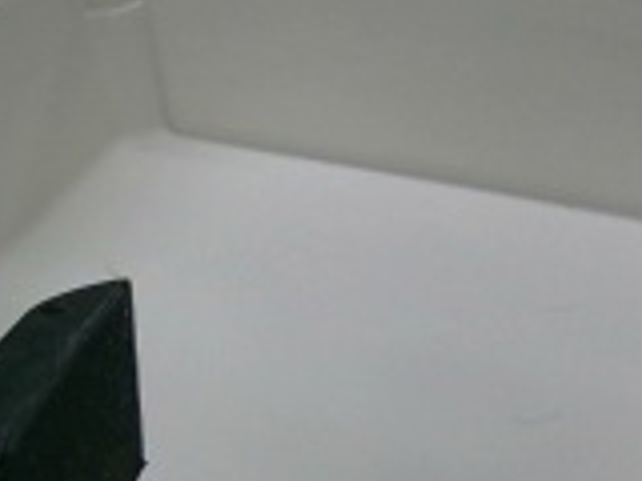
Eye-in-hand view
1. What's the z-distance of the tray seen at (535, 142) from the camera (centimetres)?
29.9 centimetres
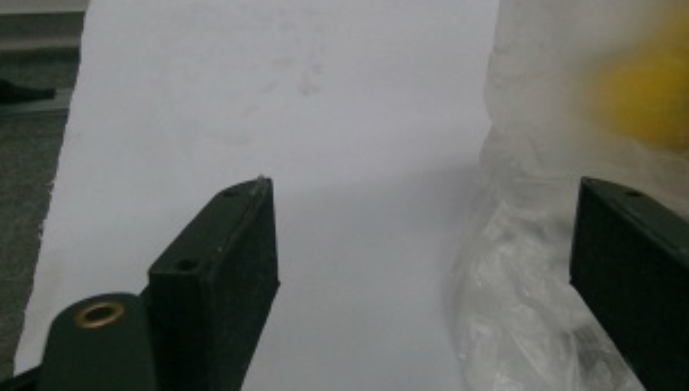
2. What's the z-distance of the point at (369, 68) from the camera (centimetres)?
29.7 centimetres
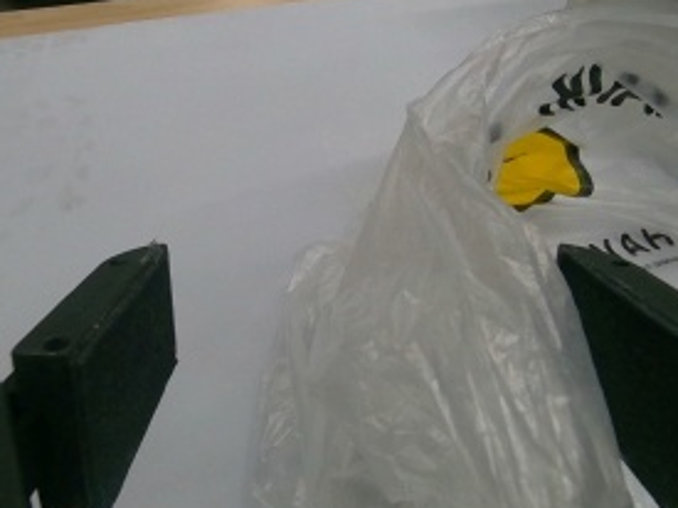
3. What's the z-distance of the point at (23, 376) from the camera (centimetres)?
6.4 centimetres
